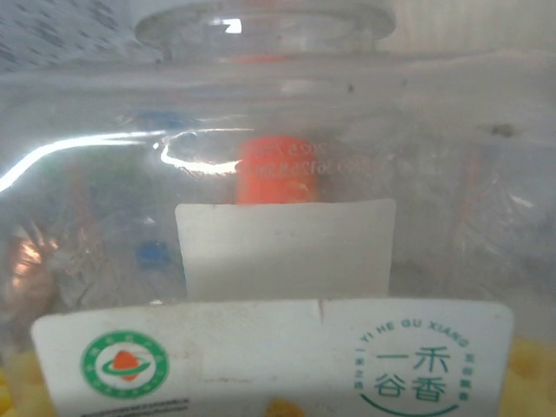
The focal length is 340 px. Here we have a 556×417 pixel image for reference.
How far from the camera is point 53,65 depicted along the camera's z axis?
609 mm

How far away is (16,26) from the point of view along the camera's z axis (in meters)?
0.557

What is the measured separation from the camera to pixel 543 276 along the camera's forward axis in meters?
0.217

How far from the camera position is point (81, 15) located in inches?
20.90

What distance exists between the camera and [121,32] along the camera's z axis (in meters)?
0.553

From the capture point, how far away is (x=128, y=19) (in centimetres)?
53.3
